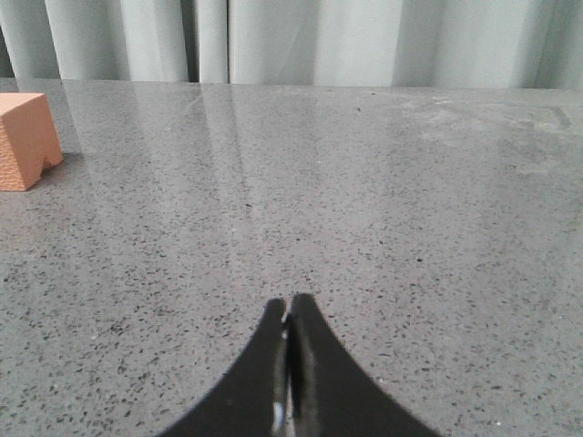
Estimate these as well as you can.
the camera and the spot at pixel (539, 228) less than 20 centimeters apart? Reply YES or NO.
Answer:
NO
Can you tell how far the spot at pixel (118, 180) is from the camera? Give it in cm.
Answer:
36.6 centimeters
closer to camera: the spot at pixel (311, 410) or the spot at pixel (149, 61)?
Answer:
The spot at pixel (311, 410)
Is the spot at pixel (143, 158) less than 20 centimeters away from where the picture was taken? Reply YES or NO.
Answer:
NO
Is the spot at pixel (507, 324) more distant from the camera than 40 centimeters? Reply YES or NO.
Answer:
NO
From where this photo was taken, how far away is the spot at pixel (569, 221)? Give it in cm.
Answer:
30.3 centimeters
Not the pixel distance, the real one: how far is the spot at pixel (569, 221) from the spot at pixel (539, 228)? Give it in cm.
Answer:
2.6 centimeters
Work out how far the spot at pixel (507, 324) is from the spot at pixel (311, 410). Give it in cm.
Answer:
18.4 centimeters
